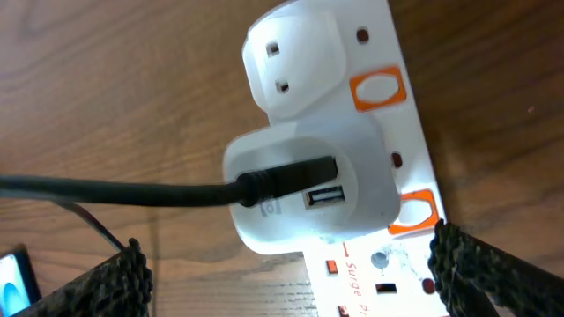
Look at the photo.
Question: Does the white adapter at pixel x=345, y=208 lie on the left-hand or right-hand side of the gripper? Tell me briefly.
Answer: Right!

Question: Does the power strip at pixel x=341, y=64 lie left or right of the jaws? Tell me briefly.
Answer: Right, as far as I can tell.

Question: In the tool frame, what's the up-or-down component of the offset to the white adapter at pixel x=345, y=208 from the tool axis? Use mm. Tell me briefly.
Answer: Estimate: 16 mm up.

